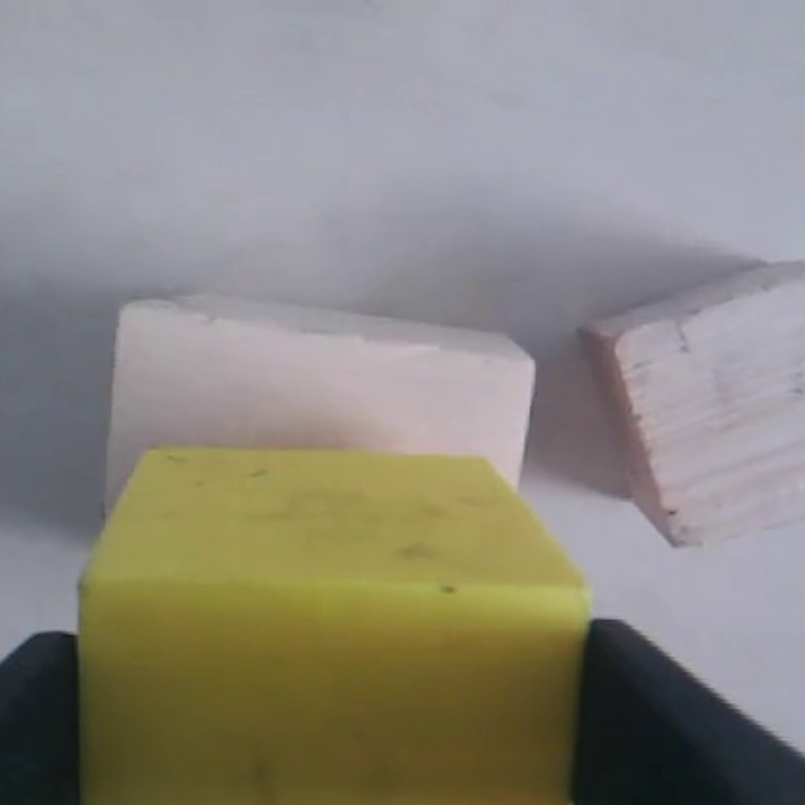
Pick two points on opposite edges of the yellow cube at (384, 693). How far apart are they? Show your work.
Actual span: about 5.5 cm
Edge pixels: (83, 693), (577, 693)
Span in pixels = 577 - 83 = 494 px
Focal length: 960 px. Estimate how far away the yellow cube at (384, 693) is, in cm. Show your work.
Distance = focal length * actual span / span in pixels = 960 * 5.5 / 494 = 10.7 cm
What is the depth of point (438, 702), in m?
0.107
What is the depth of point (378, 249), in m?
0.257
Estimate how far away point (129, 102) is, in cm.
25.9
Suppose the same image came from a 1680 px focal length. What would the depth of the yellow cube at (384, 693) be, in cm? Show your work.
Distance = focal length * actual span / span in pixels = 1680 * 5.5 / 494 = 18.7 cm
